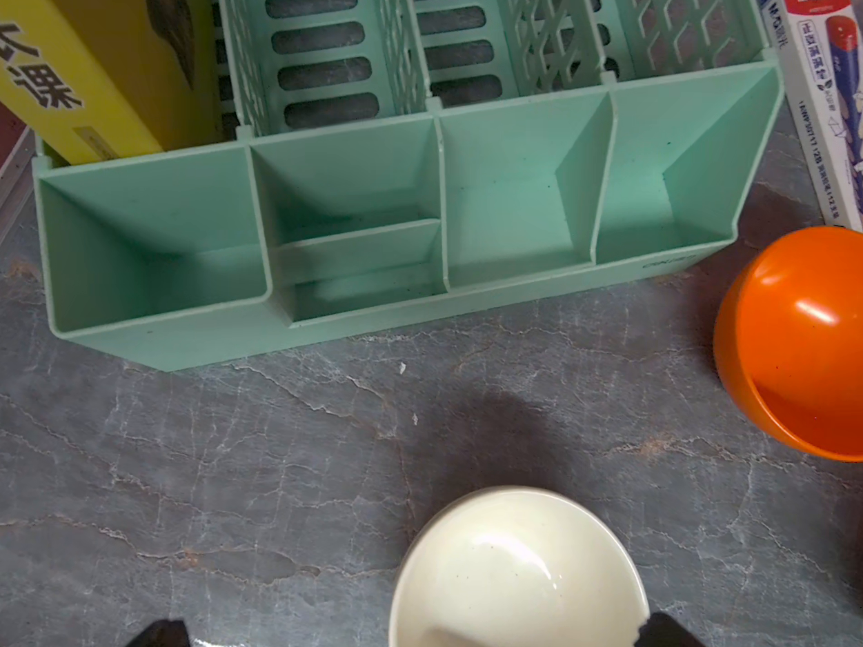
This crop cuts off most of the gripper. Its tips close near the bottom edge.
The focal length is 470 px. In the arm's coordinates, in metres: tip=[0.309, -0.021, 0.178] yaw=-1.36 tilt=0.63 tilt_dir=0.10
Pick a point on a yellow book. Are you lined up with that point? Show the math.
Yellow book: at (86, 43)
Spot straight below the gripper: (388, 521)
Error right in the picture ≈ -0.096 m
Error up in the picture ≈ 0.149 m
Picture right, in the arm's axes = (cos(yaw), sin(yaw)) = (cos(-1.36), sin(-1.36)) = (0.209, -0.978)
Picture up, in the arm's axes = (-sin(yaw), cos(yaw)) = (0.978, 0.209)
Move = error right · picture right + error up · picture up = -0.096 · (0.209, -0.978) + 0.149 · (0.978, 0.209) = (0.126, 0.125) m
Goal = tip + move = (0.309, -0.021) + (0.126, 0.125) = (0.435, 0.104) m
Length of the move = √(0.126² + 0.125²) = 0.177 m
Lined up (within 0.02 m)? 0.177 ≥ 0.02, so no
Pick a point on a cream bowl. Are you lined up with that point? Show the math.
Cream bowl: at (519, 601)
Spot straight below the gripper: (388, 521)
Error right in the picture ≈ 0.064 m
Error up in the picture ≈ -0.032 m
Picture right, in the arm's axes = (cos(yaw), sin(yaw)) = (cos(-1.36), sin(-1.36)) = (0.209, -0.978)
Picture up, in the arm's axes = (-sin(yaw), cos(yaw)) = (0.978, 0.209)
Move = error right · picture right + error up · picture up = 0.064 · (0.209, -0.978) + (-0.032) · (0.978, 0.209) = (-0.018, -0.069) m
Goal = tip + move = (0.309, -0.021) + (-0.018, -0.069) = (0.291, -0.090) m
Length of the move = √((-0.018)² + (-0.069)²) = 0.071 m
Lined up (within 0.02 m)? 0.071 ≥ 0.02, so no
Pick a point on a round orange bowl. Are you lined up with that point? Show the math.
Round orange bowl: at (831, 354)
Spot straight below the gripper: (388, 521)
Error right in the picture ≈ 0.265 m
Error up in the picture ≈ 0.088 m
Picture right, in the arm's axes = (cos(yaw), sin(yaw)) = (cos(-1.36), sin(-1.36)) = (0.209, -0.978)
Picture up, in the arm's axes = (-sin(yaw), cos(yaw)) = (0.978, 0.209)
Move = error right · picture right + error up · picture up = 0.265 · (0.209, -0.978) + 0.088 · (0.978, 0.209) = (0.141, -0.241) m
Goal = tip + move = (0.309, -0.021) + (0.141, -0.241) = (0.450, -0.262) m
Length of the move = √(0.141² + (-0.241)²) = 0.279 m
Lined up (within 0.02 m)? 0.279 ≥ 0.02, so no
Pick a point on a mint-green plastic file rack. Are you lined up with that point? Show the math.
Mint-green plastic file rack: at (509, 219)
Spot straight below the gripper: (388, 521)
Error right in the picture ≈ 0.067 m
Error up in the picture ≈ 0.156 m
Picture right, in the arm's axes = (cos(yaw), sin(yaw)) = (cos(-1.36), sin(-1.36)) = (0.209, -0.978)
Picture up, in the arm's axes = (-sin(yaw), cos(yaw)) = (0.978, 0.209)
Move = error right · picture right + error up · picture up = 0.067 · (0.209, -0.978) + 0.156 · (0.978, 0.209) = (0.167, -0.033) m
Goal = tip + move = (0.309, -0.021) + (0.167, -0.033) = (0.476, -0.054) m
Length of the move = √(0.167² + (-0.033)²) = 0.170 m
Lined up (within 0.02 m)? 0.170 ≥ 0.02, so no
